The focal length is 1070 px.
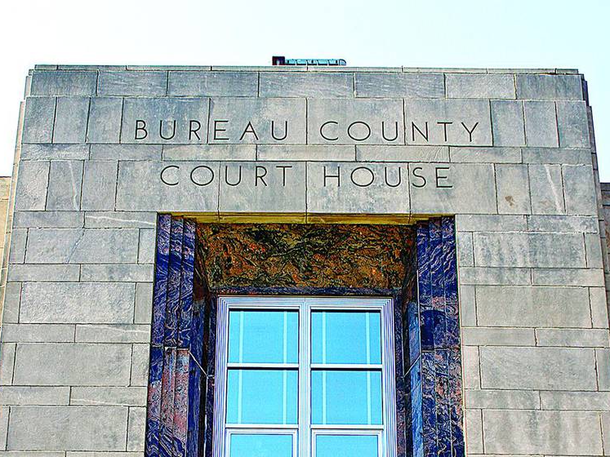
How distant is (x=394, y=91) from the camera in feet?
41.9

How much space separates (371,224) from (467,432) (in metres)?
2.69

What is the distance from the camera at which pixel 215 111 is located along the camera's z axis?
12640 mm

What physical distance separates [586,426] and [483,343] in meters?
1.38

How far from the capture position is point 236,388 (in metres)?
13.2

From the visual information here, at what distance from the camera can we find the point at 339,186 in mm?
12274

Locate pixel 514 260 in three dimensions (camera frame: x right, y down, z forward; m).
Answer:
(2.35, 0.36, 11.96)

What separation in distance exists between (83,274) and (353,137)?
137 inches

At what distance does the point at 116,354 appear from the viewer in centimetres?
1153

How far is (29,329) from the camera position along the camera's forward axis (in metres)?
11.7

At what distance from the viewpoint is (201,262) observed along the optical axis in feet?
42.8

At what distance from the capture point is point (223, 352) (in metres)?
13.3

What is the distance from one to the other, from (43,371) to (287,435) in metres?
3.11

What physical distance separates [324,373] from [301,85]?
3555 millimetres

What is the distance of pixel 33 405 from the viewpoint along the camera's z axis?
37.3 ft

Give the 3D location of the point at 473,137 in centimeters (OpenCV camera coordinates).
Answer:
(197, -107, 1252)

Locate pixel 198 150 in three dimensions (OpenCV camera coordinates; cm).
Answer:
(-124, -91, 1242)

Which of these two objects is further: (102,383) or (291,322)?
(291,322)

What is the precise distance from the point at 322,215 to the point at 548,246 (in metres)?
2.58
